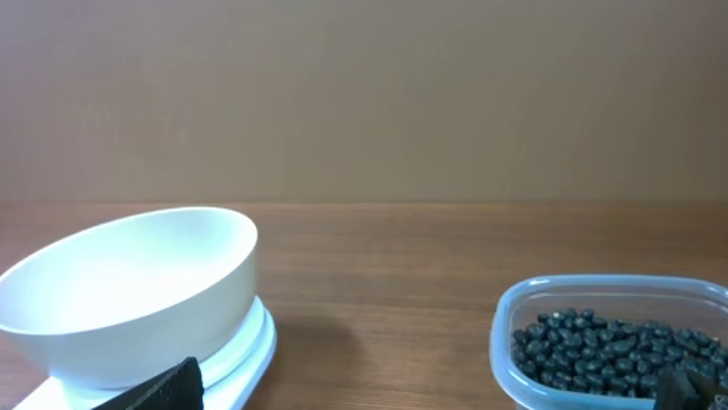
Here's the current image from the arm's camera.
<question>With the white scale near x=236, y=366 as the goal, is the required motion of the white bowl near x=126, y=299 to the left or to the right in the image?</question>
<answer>Right.</answer>
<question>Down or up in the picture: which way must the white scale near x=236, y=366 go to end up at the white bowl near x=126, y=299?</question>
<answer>Up.</answer>
